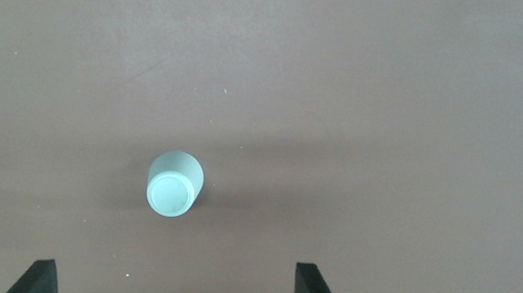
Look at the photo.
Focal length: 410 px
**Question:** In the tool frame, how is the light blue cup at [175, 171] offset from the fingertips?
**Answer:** Left: 2.3 cm; down: 3.0 cm; forward: 30.9 cm.

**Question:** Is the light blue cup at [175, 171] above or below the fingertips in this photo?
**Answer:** Above.

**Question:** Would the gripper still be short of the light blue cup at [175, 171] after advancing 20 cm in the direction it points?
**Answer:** Yes.

